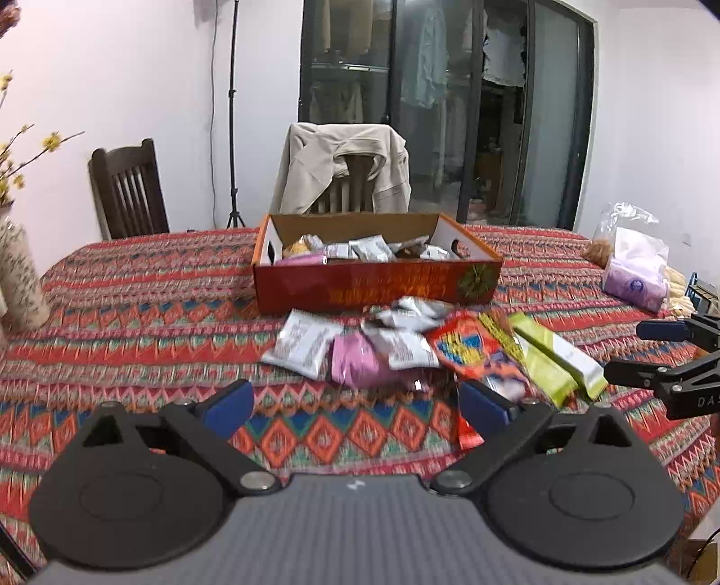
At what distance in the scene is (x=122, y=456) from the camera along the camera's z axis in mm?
54

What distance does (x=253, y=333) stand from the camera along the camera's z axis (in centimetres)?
36.5

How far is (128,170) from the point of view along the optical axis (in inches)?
30.29

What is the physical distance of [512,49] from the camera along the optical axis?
2.137 metres

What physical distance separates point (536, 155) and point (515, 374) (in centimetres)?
248.8

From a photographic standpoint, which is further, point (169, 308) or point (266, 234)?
point (266, 234)

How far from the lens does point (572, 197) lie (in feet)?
7.472

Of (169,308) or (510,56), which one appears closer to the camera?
(169,308)

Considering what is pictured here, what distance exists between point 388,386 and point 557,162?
267.9 centimetres

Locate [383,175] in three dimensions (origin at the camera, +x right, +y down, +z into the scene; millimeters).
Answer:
(101, -500, 1286)

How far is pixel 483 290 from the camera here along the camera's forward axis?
43.5cm

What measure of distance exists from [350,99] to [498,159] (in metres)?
2.076

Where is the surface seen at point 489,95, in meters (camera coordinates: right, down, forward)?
(1.329, -2.067, 2.743)

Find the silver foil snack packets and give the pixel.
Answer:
(301,344)

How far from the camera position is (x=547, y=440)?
74 mm

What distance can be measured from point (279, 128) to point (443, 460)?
1.850 meters

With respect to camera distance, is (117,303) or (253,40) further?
(253,40)

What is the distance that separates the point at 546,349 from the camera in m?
0.327

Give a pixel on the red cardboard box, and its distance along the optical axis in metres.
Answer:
(378, 283), 0.398 metres
